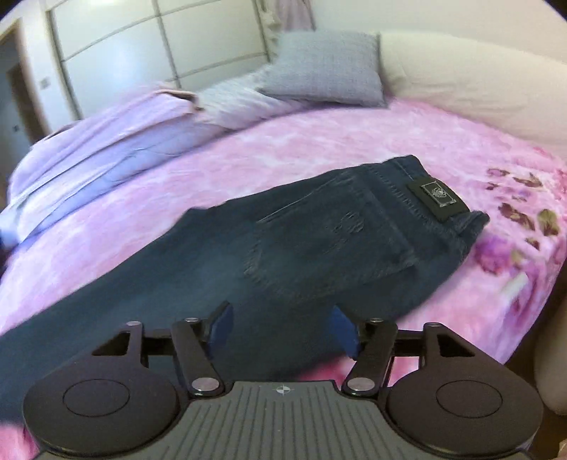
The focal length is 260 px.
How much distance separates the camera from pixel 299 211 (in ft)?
1.067

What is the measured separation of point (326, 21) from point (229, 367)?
5.730ft

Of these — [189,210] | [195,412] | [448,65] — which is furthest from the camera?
[448,65]

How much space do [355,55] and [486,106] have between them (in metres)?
0.475

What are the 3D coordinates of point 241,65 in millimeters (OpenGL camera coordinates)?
(-339, 1541, -1855)

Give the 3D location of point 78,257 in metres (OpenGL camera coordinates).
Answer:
(-0.426, -0.022, -0.439)

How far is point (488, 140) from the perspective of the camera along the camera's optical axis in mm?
440

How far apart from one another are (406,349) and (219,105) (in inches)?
33.36

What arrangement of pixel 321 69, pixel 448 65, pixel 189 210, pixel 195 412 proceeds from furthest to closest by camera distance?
pixel 321 69 > pixel 448 65 > pixel 189 210 > pixel 195 412

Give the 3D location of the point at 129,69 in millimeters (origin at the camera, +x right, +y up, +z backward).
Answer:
(-1211, 1421, -1497)

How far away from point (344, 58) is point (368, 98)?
0.174 meters

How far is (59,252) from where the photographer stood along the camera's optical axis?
486 mm

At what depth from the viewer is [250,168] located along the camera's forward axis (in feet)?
1.803

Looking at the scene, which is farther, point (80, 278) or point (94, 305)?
point (80, 278)

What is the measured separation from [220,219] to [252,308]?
0.158 metres

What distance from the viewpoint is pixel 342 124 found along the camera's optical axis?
658 mm

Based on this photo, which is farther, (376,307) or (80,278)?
(80,278)

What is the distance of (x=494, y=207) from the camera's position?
279mm

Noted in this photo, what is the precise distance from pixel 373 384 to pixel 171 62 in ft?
7.756

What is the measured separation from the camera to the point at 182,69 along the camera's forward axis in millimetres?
1691

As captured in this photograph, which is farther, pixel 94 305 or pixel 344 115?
pixel 344 115

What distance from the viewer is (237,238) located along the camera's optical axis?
0.320m

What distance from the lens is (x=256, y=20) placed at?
164.2cm
